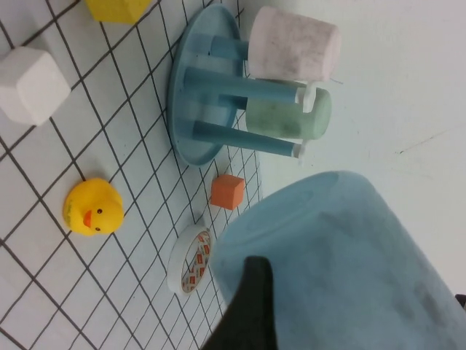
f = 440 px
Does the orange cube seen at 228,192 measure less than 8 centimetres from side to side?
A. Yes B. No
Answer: A.
